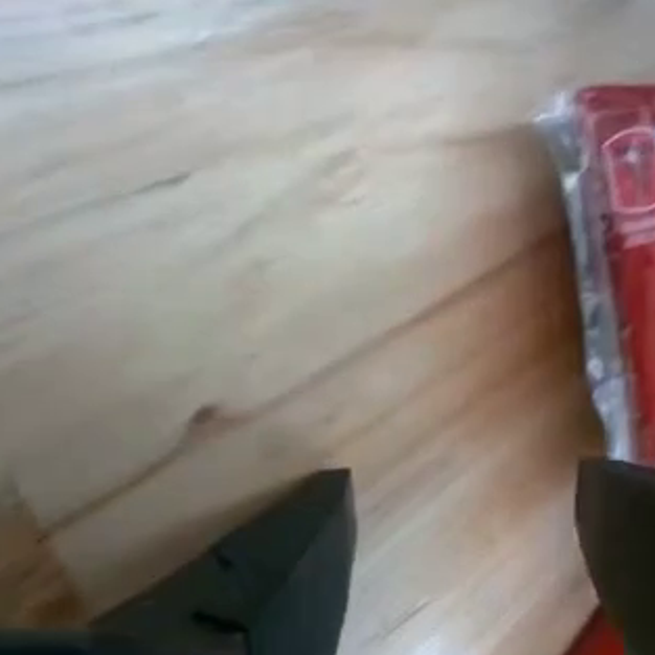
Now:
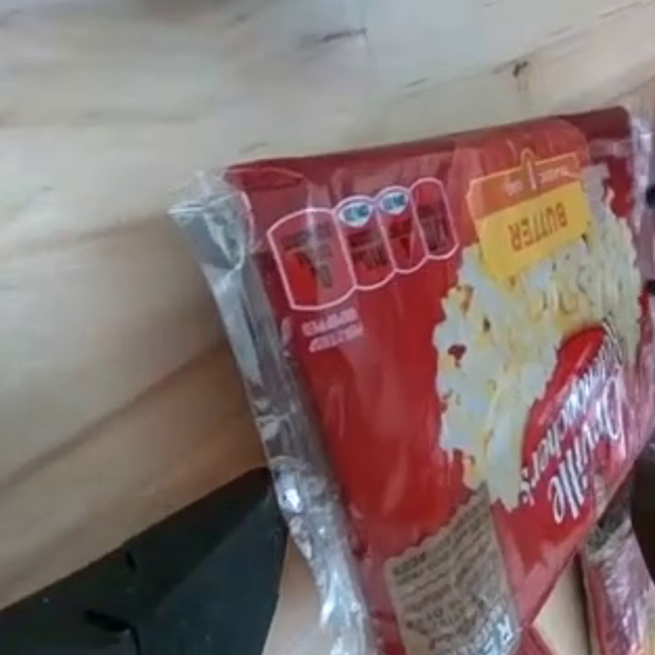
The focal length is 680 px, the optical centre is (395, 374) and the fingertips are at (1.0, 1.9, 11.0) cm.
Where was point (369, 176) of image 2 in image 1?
out of view
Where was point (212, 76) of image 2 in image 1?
[548, 17]
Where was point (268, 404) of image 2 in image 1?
[592, 284]
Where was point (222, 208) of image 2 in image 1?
[572, 121]
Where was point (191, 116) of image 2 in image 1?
[533, 48]
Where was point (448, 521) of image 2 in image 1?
out of view
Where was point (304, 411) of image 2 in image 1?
[614, 295]
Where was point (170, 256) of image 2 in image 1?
[517, 162]
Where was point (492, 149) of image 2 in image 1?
out of view
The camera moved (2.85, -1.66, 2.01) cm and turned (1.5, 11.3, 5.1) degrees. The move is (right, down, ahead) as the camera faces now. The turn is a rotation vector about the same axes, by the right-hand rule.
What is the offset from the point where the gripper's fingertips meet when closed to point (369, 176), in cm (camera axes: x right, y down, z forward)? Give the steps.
Match in image 1: out of view, so can't triangulate
Depth ≈ 11.2 cm
Right of the camera = (x − centre x) × depth / focal length = (369 − 395) × 11.2 / 680 = -0.4 cm
Down from the camera = (y − centre y) × depth / focal length = (176 − 374) × 11.2 / 680 = -3.3 cm
From the fingertips = (right, down, depth) − fingertips = (-0.4, -3.3, 11.2) − (1.0, 1.9, 11.0) = (-1.4, -5.2, 0.2) cm
If I closed now, would that point be between the fingertips? no
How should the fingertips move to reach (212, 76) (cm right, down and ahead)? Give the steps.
Match in image 1: (548, 17)
Lens distortion: small
Without the rotation = (548, 17) rotated by (-1.5, -11.3, -5.1) degrees = (380, 40)
Parallax in x = 380 − 212 = 168 px
Pixels from centre = 380 − 395 = -15 px
Depth = (focal length × move right − pixels from centre × move ahead) / parallax = (680 × 2.85 − (-15) × 2.01) / 168 = (1938 − (-30.15)) / 168 = 1968.15 / 168 = 11.7 cm
Right of the camera = (x − centre x) × depth / focal length = (212 − 395) × 11.7 / 680 = -3.1 cm
Down from the camera = (y − centre y) × depth / focal length = (76 − 374) × 11.7 / 680 = -5.1 cm
From the fingertips = (right, down, depth) − fingertips = (-3.1, -5.1, 11.7) − (1.0, 1.9, 11.0) = (-4.1, -7.0, 0.7) cm
If I closed now, would that point be between the fingertips? no
